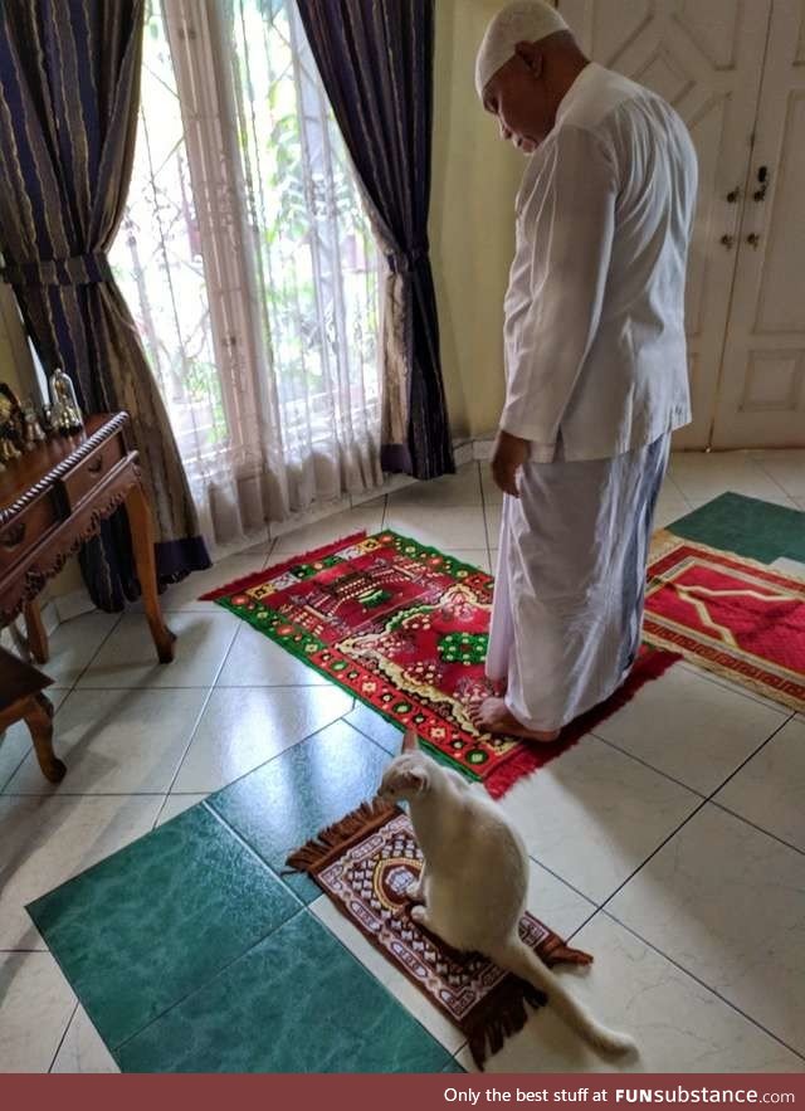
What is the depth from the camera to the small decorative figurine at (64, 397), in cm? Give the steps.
Edges: (54, 370), (70, 434)
Physical size parallel to the image plane ≈ 16.6 cm
Size in the image = √((70 − 54)² + (434 − 370)²) = 66 px
Focal length ≈ 730 px
Distance = focal length × physical size ÷ size in the image = 730 × 16.6 ÷ 66 = 183.6 cm
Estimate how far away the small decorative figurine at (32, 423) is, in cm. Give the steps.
Edges: (28, 402), (32, 448)
Physical size parallel to the image plane ≈ 11.4 cm
Size in the image = √((32 − 28)² + (448 − 402)²) = 46 px
Distance = focal length × physical size ÷ size in the image = 730 × 11.4 ÷ 46 = 180.9 cm
